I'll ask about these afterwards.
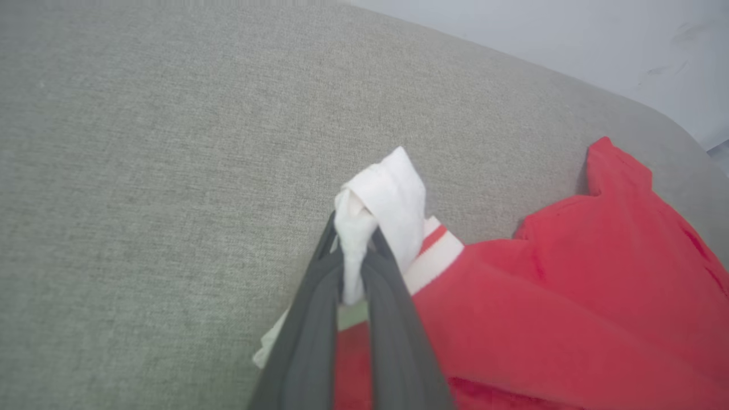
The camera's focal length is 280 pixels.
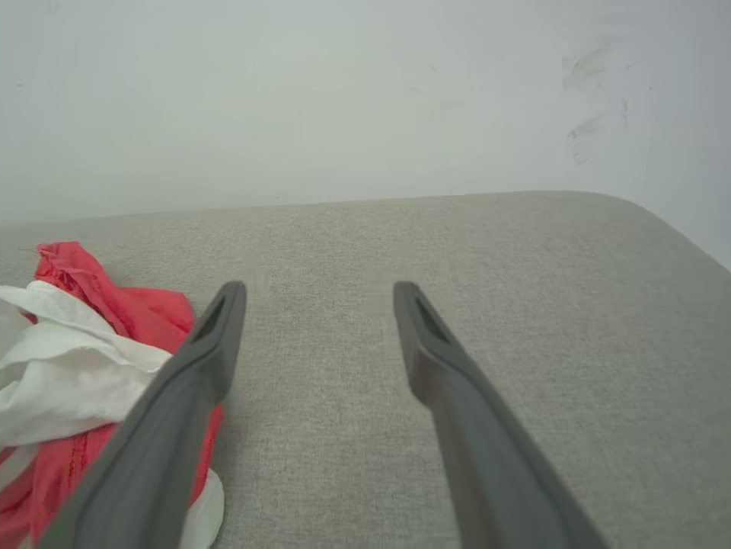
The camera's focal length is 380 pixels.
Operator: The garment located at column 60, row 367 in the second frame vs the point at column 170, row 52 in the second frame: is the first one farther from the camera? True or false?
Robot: False.
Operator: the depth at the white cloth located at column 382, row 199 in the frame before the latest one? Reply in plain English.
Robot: Its depth is about 8.9 cm.
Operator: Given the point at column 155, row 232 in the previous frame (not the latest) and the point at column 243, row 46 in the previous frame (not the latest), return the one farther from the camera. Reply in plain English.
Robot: The point at column 243, row 46 in the previous frame (not the latest), I'd say.
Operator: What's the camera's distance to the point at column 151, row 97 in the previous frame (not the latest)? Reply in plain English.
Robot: Estimated at 17.6 cm.
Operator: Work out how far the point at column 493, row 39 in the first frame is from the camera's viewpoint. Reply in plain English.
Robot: Looks like 54.6 cm.
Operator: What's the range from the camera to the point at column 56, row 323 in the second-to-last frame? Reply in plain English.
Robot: That's 11.1 cm.
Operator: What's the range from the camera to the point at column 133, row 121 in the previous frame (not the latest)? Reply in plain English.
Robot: Roughly 16.4 cm.
